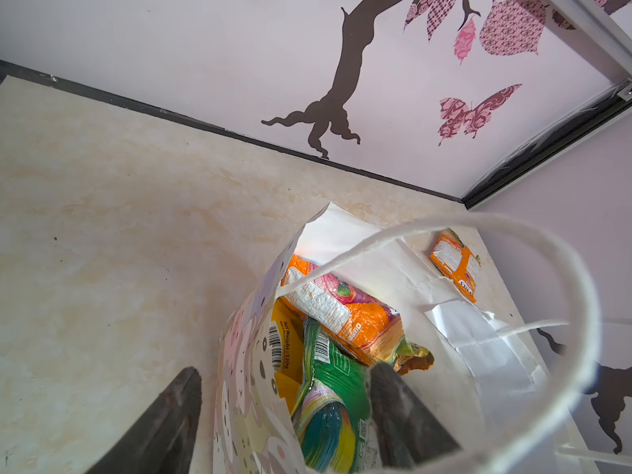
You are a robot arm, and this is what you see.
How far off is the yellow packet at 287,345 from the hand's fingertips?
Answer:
Approximately 15.1 centimetres.
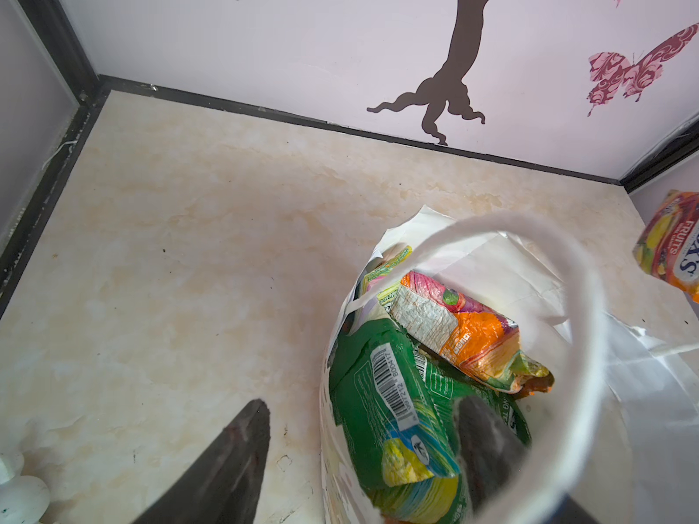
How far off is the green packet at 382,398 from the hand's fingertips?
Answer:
Approximately 6.0 centimetres.
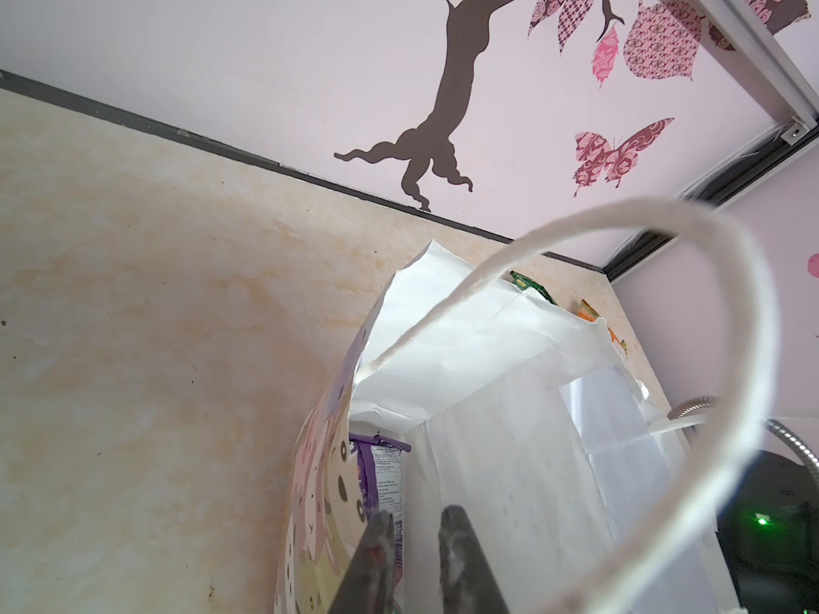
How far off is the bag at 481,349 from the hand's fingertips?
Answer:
Approximately 15.6 centimetres.
